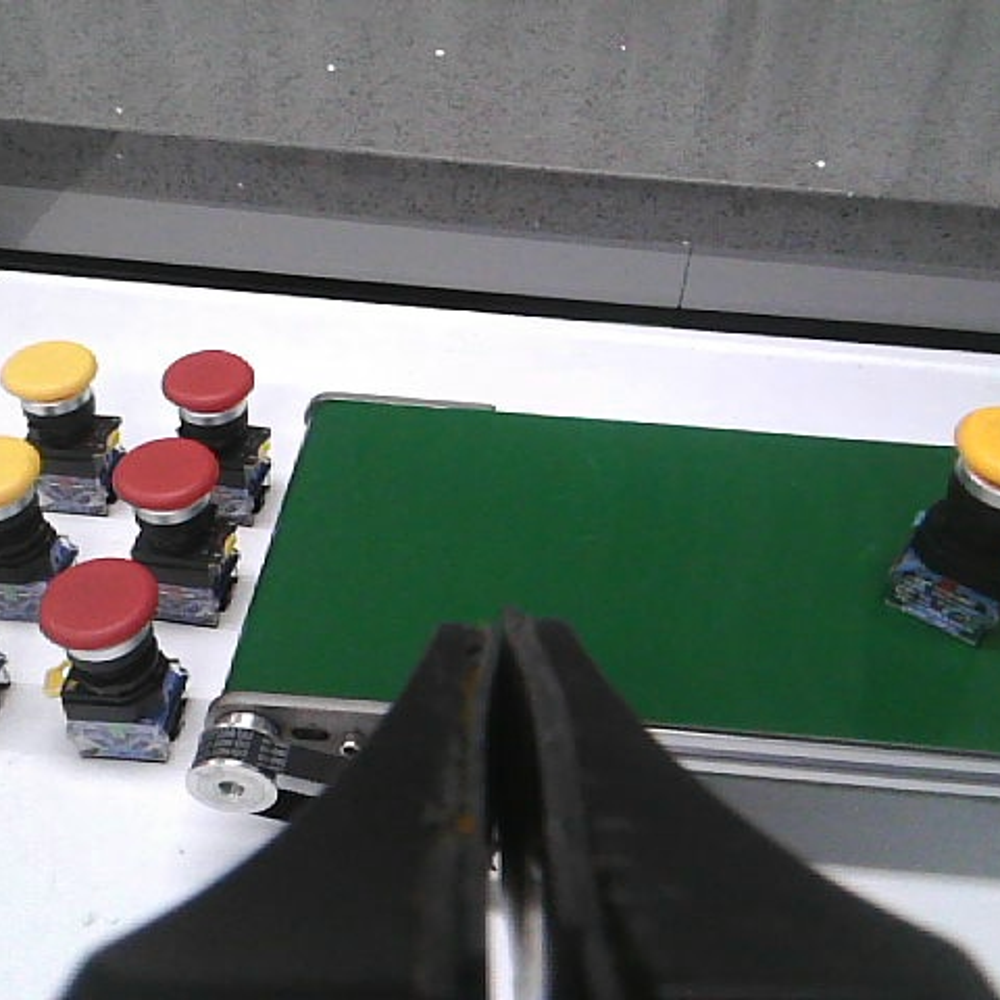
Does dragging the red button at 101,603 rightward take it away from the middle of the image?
No

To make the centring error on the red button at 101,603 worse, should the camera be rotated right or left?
Right

